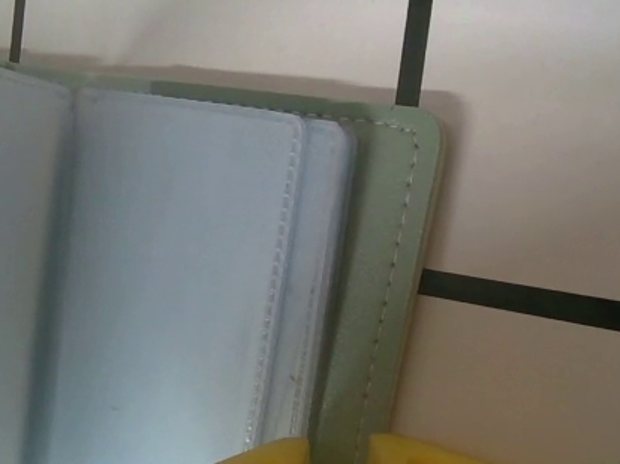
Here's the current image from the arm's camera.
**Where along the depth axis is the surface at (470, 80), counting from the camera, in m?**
approximately 0.09 metres

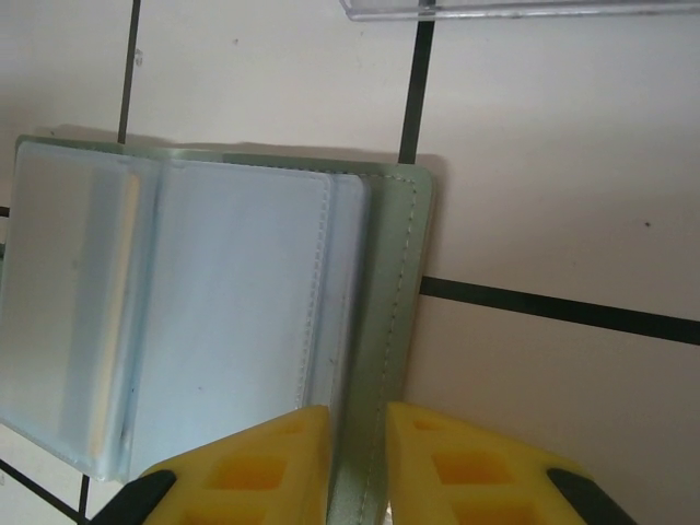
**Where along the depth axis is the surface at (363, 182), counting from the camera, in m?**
approximately 0.09 metres

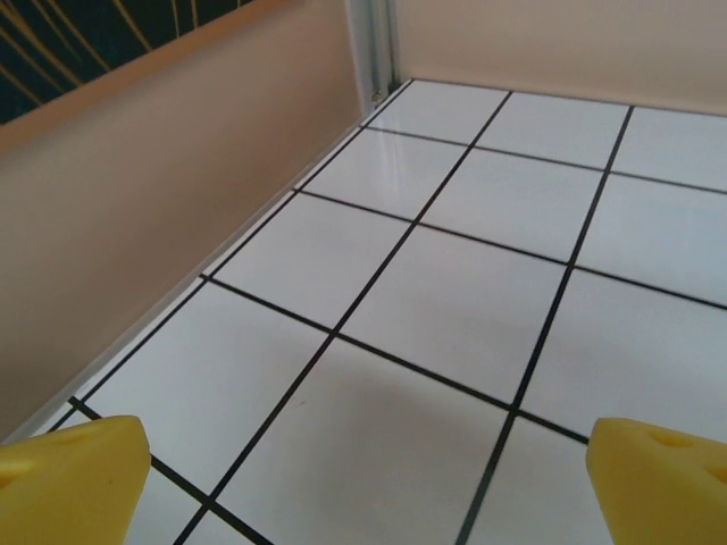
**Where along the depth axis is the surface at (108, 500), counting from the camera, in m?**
approximately 0.08 metres

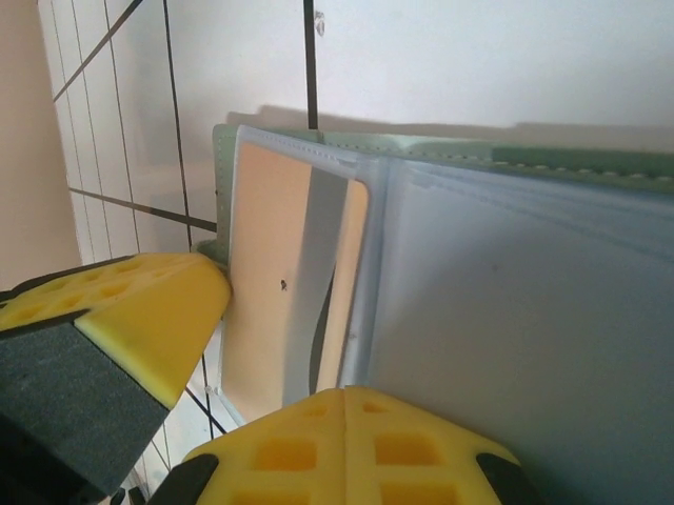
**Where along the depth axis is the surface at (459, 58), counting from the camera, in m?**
approximately 0.07 metres

